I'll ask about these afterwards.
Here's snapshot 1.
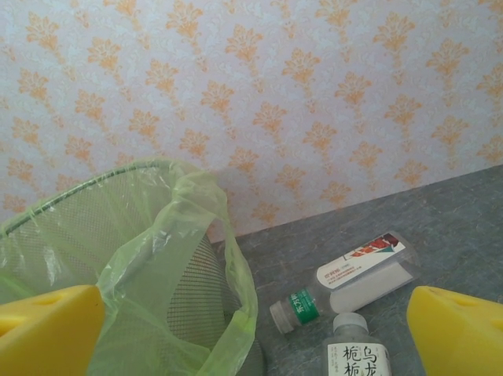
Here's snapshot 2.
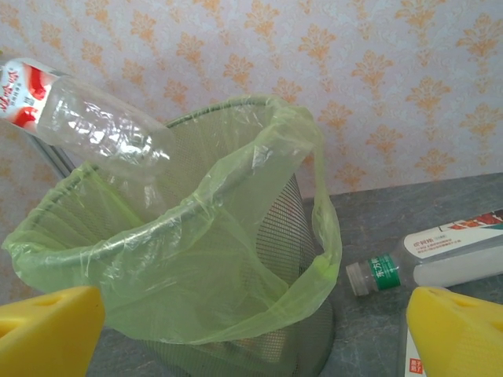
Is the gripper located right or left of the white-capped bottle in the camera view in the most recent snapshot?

Right

